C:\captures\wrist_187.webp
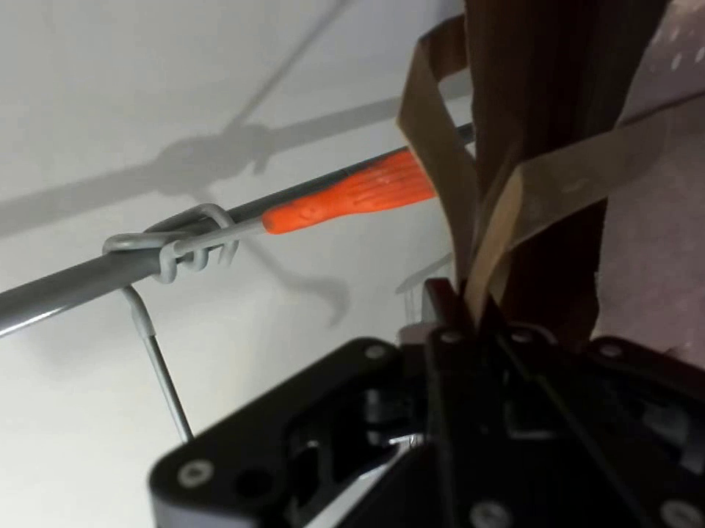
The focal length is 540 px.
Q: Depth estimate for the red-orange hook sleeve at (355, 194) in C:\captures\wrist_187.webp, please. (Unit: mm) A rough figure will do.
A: 253
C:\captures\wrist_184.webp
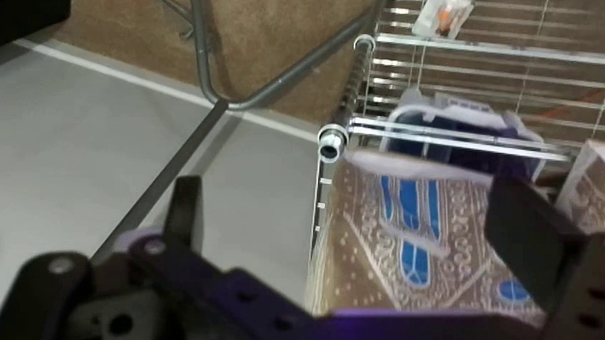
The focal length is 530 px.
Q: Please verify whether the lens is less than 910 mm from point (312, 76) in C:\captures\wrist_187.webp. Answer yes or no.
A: Yes
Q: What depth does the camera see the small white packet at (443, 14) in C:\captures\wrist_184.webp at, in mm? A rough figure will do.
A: 1146
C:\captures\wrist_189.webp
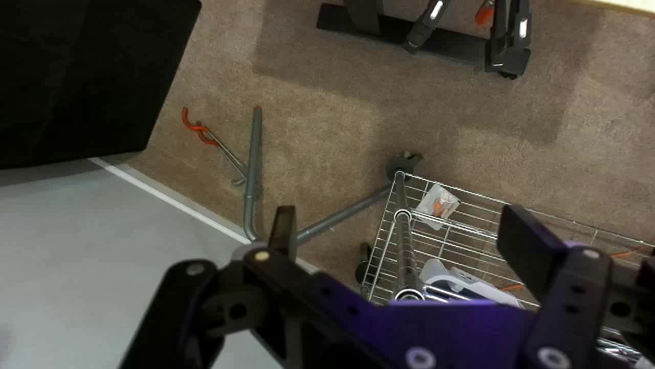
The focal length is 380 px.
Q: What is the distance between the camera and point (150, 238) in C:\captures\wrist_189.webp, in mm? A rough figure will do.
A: 1150
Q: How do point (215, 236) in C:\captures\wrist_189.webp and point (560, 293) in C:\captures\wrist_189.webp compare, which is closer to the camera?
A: point (560, 293) in C:\captures\wrist_189.webp
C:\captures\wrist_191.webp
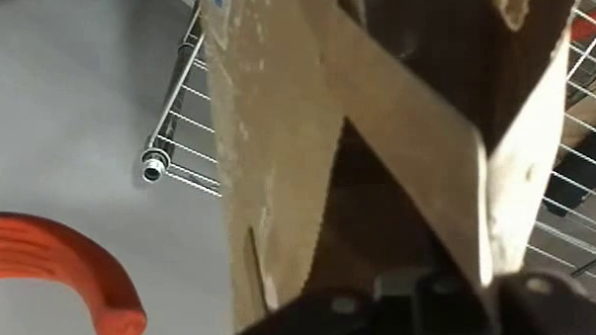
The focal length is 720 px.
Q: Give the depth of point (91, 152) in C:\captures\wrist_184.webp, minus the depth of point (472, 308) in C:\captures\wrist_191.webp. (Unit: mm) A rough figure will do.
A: 1082
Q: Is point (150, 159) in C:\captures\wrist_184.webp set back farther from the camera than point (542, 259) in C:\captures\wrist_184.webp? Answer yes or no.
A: Yes
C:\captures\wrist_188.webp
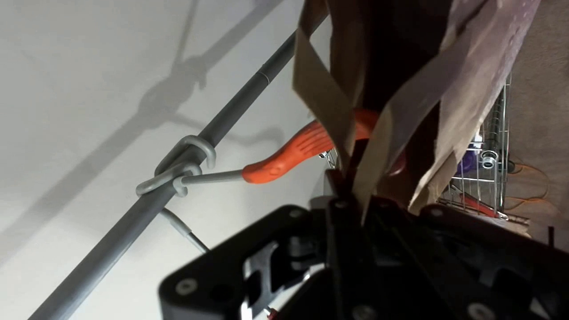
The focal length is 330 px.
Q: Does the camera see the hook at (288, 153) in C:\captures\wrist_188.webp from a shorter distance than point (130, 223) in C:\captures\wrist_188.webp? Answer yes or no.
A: Yes
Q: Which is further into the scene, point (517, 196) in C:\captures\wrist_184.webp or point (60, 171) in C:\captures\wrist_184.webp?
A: point (60, 171) in C:\captures\wrist_184.webp
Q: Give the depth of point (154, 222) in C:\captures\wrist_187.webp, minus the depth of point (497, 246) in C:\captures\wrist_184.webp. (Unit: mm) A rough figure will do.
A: 425
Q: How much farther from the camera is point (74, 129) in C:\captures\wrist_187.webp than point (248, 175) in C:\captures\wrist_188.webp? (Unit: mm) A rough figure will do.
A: 262
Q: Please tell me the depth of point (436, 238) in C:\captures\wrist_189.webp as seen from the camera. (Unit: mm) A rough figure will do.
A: 1313
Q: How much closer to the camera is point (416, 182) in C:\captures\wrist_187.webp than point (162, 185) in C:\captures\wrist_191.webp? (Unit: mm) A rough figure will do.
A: 726
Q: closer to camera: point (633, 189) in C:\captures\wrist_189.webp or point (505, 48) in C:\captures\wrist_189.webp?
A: point (505, 48) in C:\captures\wrist_189.webp
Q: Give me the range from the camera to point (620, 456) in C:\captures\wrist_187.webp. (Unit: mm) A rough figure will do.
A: 80
